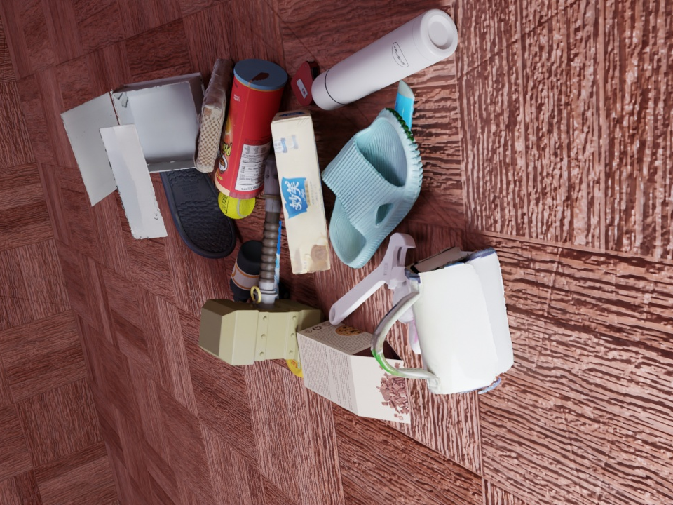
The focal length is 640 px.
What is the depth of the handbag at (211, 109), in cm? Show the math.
Endpoints: (223, 58), (202, 172)
True size ≈ 19.2 cm
Size in the image = √((223 − 202)² + (172 − 58)²) = 116 px
Depth = focal length × true size ÷ size in the image = 640 × 19.2 ÷ 116 = 105.9 cm
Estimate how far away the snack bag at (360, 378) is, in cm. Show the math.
Endpoints: (298, 332), (410, 422)
True size ≈ 21.4 cm
Size in the image = √((410 − 298)² + (422 − 332)²) = 144 px
Depth = focal length × true size ÷ size in the image = 640 × 21.4 ÷ 144 = 95.1 cm
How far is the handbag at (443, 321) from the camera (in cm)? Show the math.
Endpoints: (447, 248), (447, 394)
True size ≈ 15.7 cm
Size in the image = 394 − 248 = 146 px
Depth = focal length × true size ÷ size in the image = 640 × 15.7 ÷ 146 = 68.8 cm
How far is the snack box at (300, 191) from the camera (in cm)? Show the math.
Endpoints: (289, 111), (310, 273)
True size ≈ 23.0 cm
Size in the image = √((310 − 289)² + (273 − 111)²) = 163 px
Depth = focal length × true size ÷ size in the image = 640 × 23.0 ÷ 163 = 90.3 cm
